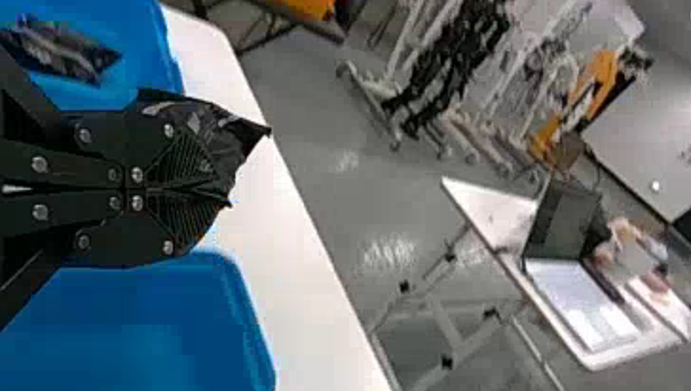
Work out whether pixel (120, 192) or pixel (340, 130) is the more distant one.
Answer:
I think pixel (340, 130).
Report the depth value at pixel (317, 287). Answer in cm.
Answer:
The depth is 50.7 centimeters.
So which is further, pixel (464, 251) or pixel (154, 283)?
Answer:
Pixel (464, 251), by depth.
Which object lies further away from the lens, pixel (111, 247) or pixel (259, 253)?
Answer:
My answer is pixel (259, 253).
